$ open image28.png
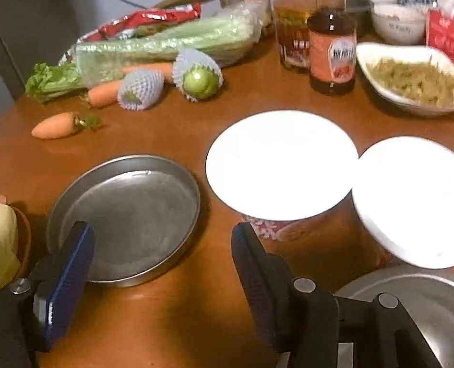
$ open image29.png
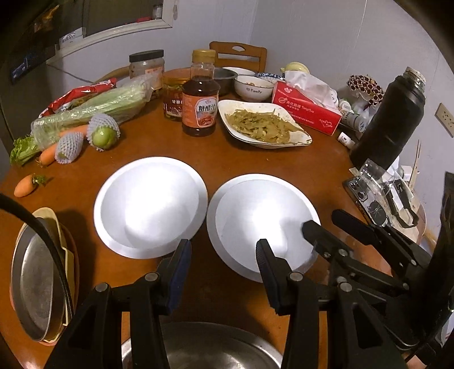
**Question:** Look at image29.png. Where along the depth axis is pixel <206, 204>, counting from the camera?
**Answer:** The camera is 150 mm from pixel <206, 204>.

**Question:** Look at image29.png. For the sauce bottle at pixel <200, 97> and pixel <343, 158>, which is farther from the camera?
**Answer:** Farther: pixel <343, 158>

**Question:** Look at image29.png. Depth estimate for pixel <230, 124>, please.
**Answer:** Pixel <230, 124> sits about 297 mm away.

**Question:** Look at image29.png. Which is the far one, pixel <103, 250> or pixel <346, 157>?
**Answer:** Pixel <346, 157> sits farther back.

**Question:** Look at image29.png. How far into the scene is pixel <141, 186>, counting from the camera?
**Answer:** I'd estimate 172 mm.

